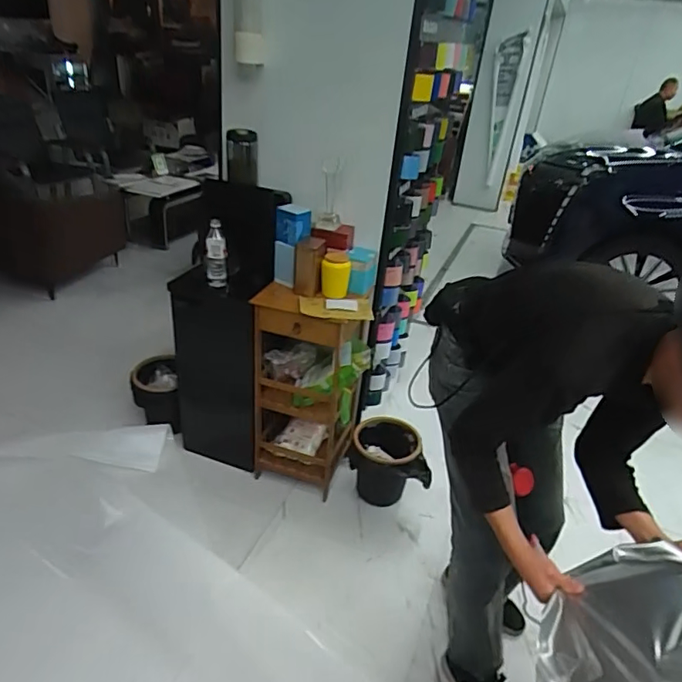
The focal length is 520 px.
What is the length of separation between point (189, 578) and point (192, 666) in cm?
26.4

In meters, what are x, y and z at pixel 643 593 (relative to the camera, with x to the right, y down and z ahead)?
(0.505, 0.422, 0.877)

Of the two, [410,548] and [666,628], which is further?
[410,548]

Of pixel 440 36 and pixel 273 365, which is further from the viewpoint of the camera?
pixel 273 365

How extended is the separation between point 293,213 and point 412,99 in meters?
0.514

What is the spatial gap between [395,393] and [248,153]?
54.77 inches

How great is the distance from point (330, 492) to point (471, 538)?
763mm

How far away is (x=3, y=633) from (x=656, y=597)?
170.8 cm

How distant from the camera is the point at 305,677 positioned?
56.74 inches

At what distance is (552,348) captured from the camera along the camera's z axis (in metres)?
1.014

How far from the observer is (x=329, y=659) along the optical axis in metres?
1.473

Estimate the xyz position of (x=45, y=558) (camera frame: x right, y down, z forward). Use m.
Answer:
(-0.973, 0.717, 1.726)

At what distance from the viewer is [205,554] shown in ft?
5.723

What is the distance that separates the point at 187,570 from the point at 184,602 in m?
0.100

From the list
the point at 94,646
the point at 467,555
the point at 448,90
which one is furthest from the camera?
the point at 448,90

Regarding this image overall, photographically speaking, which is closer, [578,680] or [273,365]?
[578,680]

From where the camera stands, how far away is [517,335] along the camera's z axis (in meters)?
1.118

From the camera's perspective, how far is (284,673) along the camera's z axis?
1461 mm

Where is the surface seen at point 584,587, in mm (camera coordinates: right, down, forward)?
(448, 454, 966)

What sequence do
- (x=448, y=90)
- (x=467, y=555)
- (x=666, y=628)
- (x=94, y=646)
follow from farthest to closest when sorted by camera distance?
(x=448, y=90), (x=94, y=646), (x=467, y=555), (x=666, y=628)

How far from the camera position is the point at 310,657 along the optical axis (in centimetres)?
148.3

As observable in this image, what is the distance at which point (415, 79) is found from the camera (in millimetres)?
1571

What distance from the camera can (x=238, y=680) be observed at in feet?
4.784
